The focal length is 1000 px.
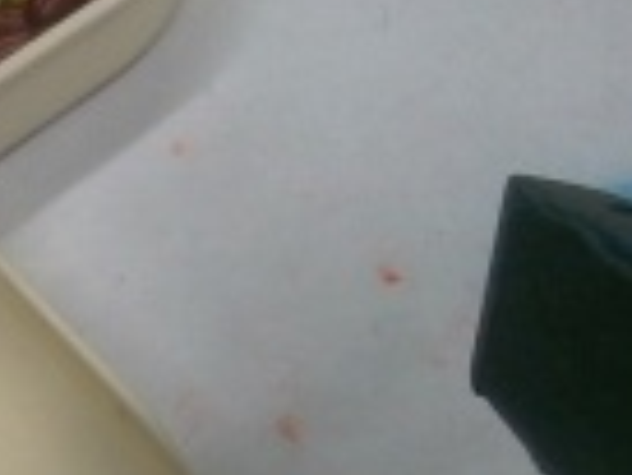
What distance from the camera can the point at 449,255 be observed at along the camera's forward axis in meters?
0.161

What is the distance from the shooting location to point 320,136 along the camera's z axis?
0.570 feet

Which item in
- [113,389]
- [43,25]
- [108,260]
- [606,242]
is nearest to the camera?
[606,242]

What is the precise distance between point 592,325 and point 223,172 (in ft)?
0.282

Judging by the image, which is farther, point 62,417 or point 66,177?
point 66,177

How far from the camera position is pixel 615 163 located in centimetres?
17.1

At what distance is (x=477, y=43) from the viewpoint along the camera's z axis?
0.184m

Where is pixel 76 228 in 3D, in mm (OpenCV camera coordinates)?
(-39, -2, 163)

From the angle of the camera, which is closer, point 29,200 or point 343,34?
point 29,200

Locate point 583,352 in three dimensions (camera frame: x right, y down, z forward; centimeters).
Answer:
(2.3, 1.0, 9.6)

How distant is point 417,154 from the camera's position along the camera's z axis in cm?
17.2

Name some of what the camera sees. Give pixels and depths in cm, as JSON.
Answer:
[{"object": "dustpan", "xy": [11, 375], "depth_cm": 14.8}]

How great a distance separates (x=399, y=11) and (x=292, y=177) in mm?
40

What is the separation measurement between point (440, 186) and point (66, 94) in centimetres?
6.4

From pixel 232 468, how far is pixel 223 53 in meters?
0.078

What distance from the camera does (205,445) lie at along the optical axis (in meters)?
0.143

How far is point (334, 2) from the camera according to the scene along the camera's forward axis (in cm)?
19.0

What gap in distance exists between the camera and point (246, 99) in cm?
17.8
